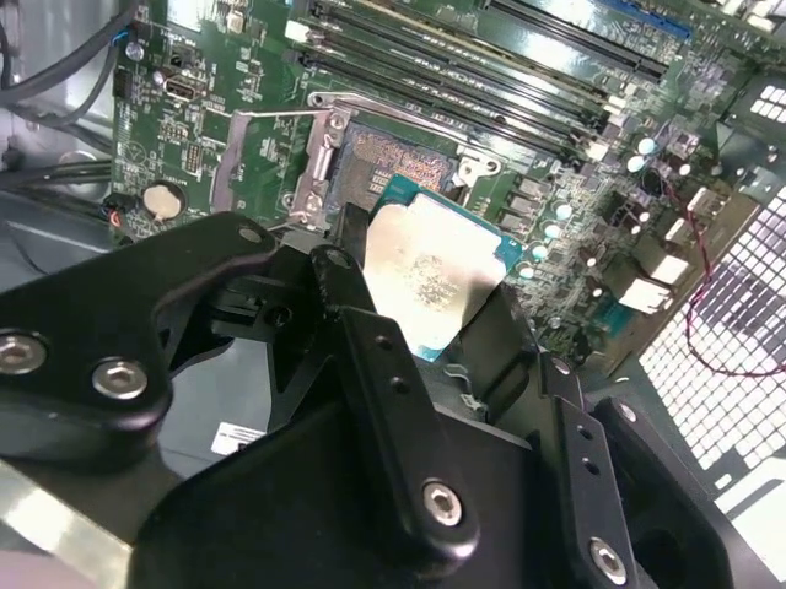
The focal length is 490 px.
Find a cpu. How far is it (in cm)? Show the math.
Position in the image: (430, 276)
Endpoints: (368, 226), (475, 305)
Apparent size = √((475 - 368)² + (305 - 226)²) = 133 px
Actual size ≈ 4.1 cm
Distance from the camera = focal length · actual size / apparent size = 490 · 4.1 / 133 = 15.1 cm
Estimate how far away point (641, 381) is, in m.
0.27
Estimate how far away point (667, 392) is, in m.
0.25
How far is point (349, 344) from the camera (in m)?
0.08
